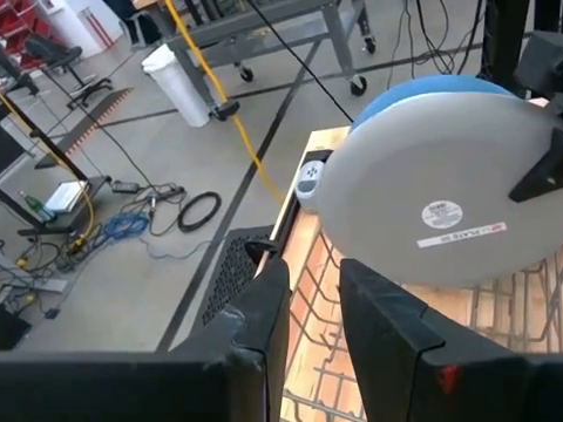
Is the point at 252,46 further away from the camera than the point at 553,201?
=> Yep
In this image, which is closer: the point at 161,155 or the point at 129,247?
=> The point at 129,247
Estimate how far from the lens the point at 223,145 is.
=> 2.79 m
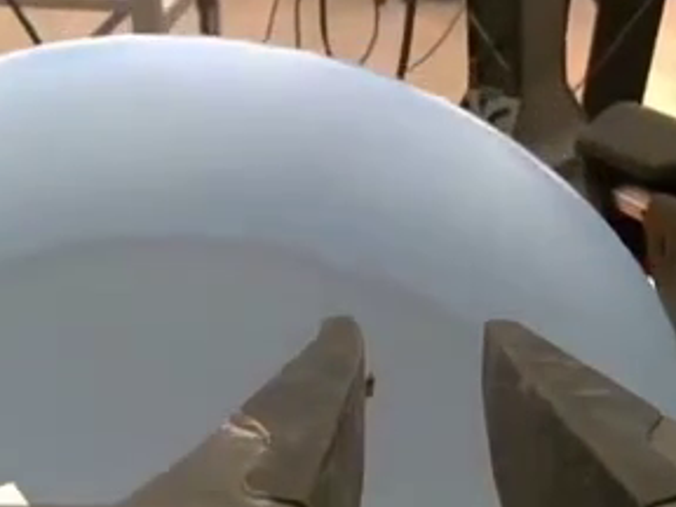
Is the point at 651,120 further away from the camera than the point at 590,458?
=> Yep
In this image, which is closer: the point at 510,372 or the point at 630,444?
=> The point at 630,444
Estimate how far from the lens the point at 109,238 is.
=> 0.14 m
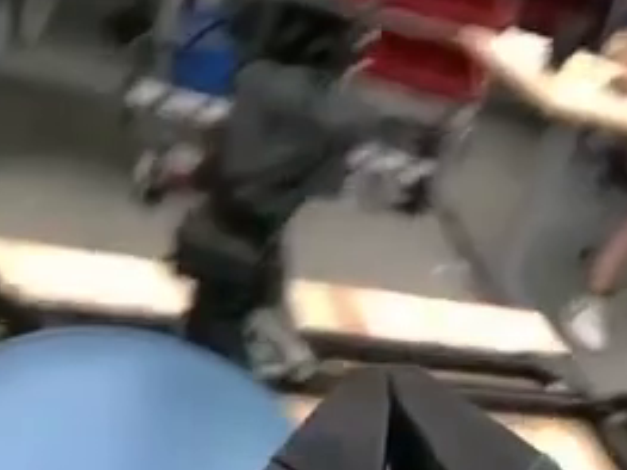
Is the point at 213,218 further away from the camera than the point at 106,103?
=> Nope
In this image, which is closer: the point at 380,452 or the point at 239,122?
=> The point at 380,452
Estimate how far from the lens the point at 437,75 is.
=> 3.62 m
